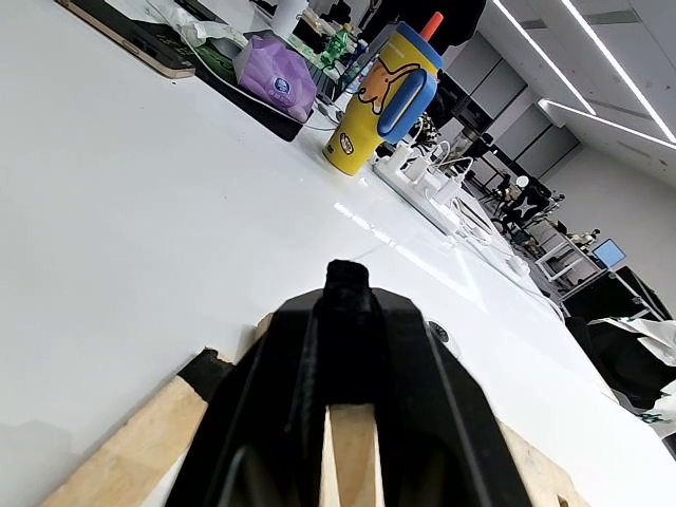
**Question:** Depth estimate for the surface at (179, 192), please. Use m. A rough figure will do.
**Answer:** 0.25

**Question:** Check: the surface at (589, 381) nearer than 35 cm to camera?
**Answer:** No.

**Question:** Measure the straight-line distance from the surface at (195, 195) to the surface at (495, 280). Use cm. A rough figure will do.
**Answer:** 61

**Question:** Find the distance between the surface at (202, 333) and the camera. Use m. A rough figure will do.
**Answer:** 0.18

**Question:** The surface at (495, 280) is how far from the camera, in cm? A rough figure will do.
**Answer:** 68

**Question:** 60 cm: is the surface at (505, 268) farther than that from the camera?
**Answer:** Yes.

